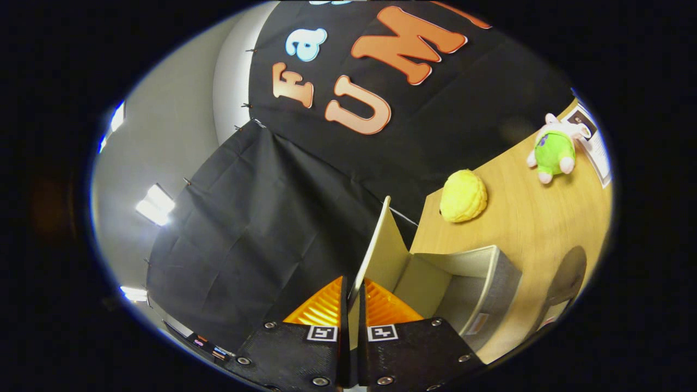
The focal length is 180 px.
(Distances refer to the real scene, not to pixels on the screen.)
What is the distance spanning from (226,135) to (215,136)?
599mm

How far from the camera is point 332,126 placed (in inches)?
33.89

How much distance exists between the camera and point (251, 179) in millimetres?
1035

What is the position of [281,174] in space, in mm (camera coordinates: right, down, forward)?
(-447, -204, 1033)

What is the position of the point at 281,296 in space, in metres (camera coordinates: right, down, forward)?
(-0.390, 0.579, 0.785)

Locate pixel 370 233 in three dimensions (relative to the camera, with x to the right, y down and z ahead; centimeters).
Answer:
(8.9, 19.1, 97.2)

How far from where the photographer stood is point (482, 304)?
130 millimetres

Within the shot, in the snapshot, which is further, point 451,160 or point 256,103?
point 256,103

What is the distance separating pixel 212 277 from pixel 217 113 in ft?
8.163

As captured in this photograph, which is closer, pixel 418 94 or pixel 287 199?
pixel 418 94

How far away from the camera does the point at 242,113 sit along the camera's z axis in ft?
4.583

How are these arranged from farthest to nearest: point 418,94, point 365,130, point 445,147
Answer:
1. point 365,130
2. point 445,147
3. point 418,94

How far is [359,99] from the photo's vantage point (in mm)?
640

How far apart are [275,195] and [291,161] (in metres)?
0.282

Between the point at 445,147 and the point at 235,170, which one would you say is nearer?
the point at 445,147

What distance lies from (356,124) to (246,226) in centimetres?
88.4

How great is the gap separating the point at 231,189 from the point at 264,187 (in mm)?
254

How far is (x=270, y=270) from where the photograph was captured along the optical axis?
83.3 cm

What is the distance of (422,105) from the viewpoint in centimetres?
52.7

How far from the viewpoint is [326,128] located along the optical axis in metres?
0.902

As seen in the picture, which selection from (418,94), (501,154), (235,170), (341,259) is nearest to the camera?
(501,154)

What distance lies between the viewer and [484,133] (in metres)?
0.468

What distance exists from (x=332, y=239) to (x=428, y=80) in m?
0.936
